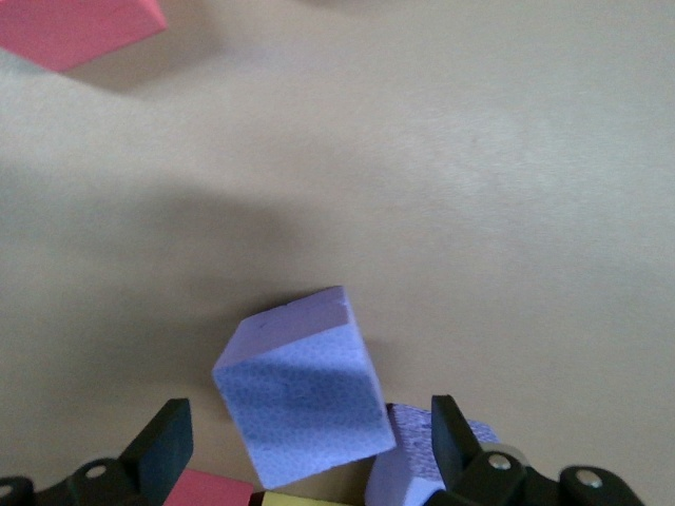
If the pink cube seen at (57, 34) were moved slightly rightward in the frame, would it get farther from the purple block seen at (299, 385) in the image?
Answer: No.
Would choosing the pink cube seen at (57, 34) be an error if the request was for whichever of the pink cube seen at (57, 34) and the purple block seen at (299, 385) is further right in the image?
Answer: Yes.
